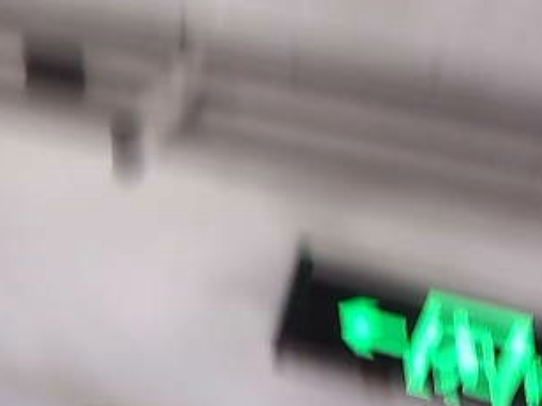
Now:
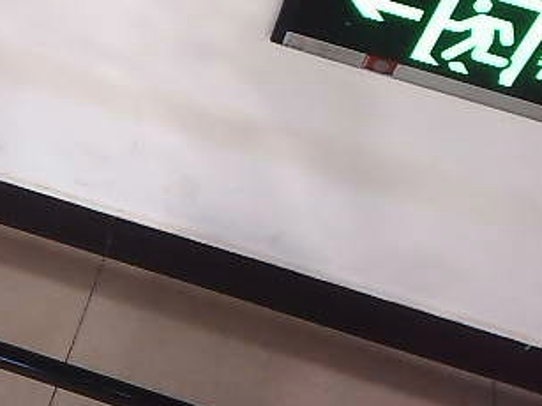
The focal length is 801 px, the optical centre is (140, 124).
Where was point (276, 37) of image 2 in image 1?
[275, 352]
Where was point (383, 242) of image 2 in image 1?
out of view
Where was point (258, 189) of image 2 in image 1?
out of view
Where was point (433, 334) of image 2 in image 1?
out of view
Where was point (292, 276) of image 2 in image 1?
out of view
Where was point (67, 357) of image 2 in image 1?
out of view
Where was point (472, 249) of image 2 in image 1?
out of view
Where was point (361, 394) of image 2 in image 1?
out of view
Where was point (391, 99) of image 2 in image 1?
out of view
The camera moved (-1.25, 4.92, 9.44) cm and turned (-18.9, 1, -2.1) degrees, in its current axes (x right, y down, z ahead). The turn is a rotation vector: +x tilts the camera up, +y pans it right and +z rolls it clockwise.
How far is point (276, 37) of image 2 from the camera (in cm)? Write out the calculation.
In image 1: (275, 352)
Lens distortion: small
With the camera's turn undone = (275, 352) rotated by (18.9, -1, 2.1) degrees = (252, 86)
Disparity in y = 86 - 37 = 49 px
Pixels from centre = 86 - 124 = -38 px
Depth = (focal length * move down - pixels from centre * move ahead) / disparity = (801 * 4.92 - (-38) * 9.44) / 49 = (3940.92 - (-358.72)) / 49 = 4299.64 / 49 = 87.7 cm
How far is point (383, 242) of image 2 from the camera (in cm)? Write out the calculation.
In image 1: out of view, so can't triangulate
Estimated depth: about 106.1 cm
